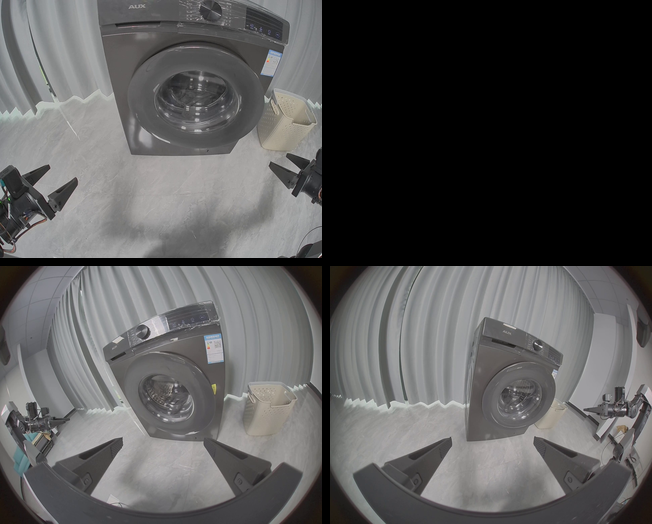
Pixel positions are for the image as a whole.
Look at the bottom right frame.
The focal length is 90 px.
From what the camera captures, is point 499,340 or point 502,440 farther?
point 502,440

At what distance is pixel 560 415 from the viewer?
0.93 m

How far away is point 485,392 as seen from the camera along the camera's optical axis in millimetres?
434

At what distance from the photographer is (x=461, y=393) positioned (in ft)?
3.33

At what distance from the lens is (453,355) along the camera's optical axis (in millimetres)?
769

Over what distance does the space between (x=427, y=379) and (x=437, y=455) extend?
0.97 m

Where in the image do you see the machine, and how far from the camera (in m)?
[487, 377], 0.427 m

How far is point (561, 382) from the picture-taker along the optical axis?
141.6cm

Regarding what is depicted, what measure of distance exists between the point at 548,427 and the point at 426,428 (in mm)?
1426

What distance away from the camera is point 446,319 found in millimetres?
562

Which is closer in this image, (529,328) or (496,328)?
(496,328)

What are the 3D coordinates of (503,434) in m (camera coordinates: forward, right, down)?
(0.730, 0.116, 0.353)

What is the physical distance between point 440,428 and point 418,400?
0.50m

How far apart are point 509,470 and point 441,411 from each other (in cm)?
88.9

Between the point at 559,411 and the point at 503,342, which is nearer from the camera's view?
the point at 503,342

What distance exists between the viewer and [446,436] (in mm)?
674

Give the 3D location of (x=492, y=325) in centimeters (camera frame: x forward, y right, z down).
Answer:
(30.4, 0.7, -28.5)

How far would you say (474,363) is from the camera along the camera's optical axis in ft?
1.25
